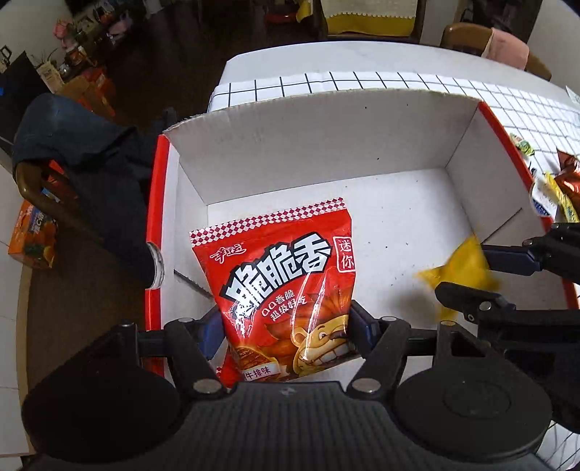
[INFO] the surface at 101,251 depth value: 108 cm
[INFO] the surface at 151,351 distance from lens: 8 cm
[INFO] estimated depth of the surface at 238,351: 12 cm
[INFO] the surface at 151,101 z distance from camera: 149 cm
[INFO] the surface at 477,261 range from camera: 15 cm
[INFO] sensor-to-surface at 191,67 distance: 161 cm
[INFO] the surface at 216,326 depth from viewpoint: 12 cm
